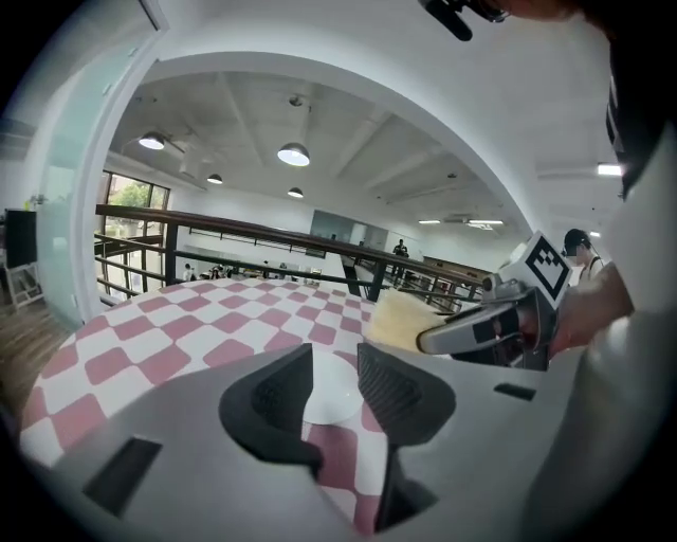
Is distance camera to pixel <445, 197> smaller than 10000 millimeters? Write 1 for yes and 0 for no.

1

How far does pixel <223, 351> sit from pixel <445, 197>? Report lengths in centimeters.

632.0 centimeters

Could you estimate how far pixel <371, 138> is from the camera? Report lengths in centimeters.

324.6 centimeters

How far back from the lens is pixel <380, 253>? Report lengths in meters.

1.018 meters

